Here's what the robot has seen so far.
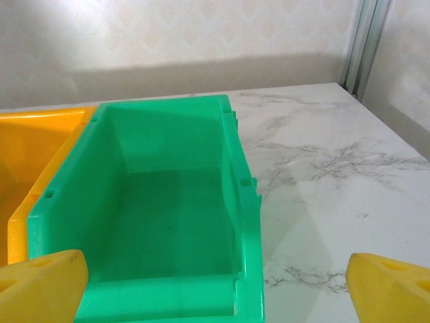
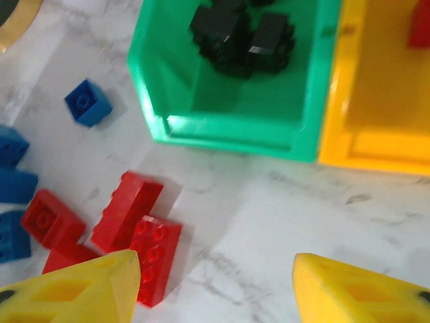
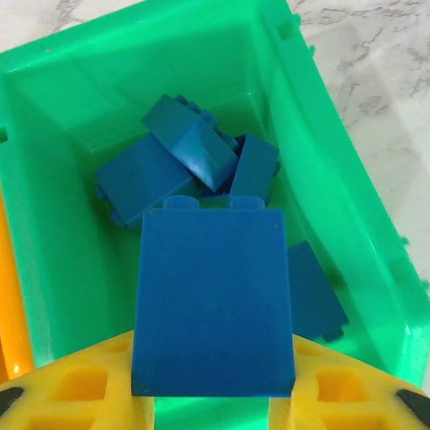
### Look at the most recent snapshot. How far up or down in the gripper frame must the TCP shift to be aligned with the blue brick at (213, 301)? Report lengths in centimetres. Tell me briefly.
Around 2.6 centimetres up, I think.

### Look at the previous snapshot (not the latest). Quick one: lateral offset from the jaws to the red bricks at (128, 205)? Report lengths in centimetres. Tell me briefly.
Looks like 6.7 centimetres to the left.

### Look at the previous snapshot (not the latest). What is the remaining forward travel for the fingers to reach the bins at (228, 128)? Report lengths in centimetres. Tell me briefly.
10.0 centimetres ahead.

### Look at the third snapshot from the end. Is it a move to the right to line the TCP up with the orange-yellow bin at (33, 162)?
no

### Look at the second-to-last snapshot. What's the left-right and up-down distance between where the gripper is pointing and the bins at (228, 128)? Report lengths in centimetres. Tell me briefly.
Correction is 0.8 centimetres to the right and 1.9 centimetres up.

